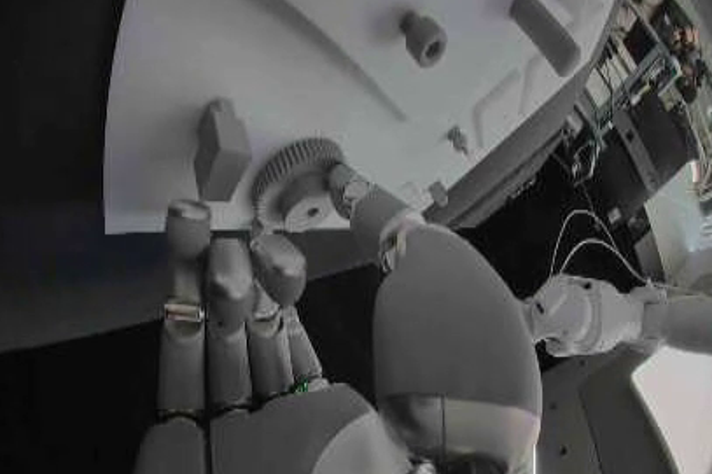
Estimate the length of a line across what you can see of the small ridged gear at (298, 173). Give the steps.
True size ≈ 5.2 cm
Opposite edges: (256, 212), (334, 141)
Apparent size = √((334 - 256)² + (212 - 141)²) = 105 px
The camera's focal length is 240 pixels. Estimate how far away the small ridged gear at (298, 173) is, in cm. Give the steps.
Distance from the camera = focal length × true size / apparent size = 240 × 5.2 / 105 = 11.9 cm
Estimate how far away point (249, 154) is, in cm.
7.2
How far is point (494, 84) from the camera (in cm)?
14.8
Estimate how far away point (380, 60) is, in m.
0.08
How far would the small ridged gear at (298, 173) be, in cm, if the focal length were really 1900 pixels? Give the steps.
Distance from the camera = focal length × true size / apparent size = 1900 × 5.2 / 105 = 94.1 cm
